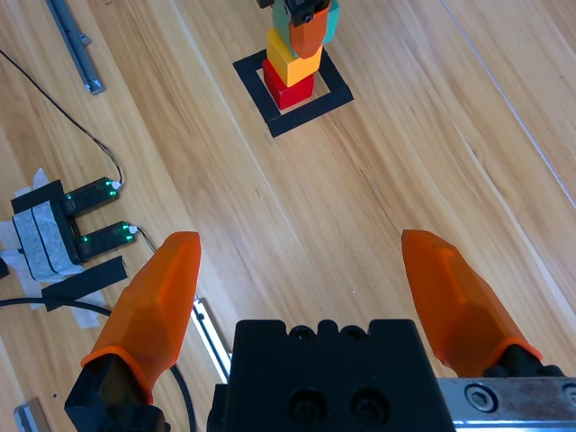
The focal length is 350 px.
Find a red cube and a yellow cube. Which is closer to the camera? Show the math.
Red cube: pixel (286, 96), depth ≈ 37.1 cm
Yellow cube: pixel (292, 69), depth ≈ 32.6 cm
Comparison: 32.6 < 37.1
Closer to the camera: yellow cube
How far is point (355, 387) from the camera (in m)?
0.07
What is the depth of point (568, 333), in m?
0.36
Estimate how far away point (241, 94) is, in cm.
39.6
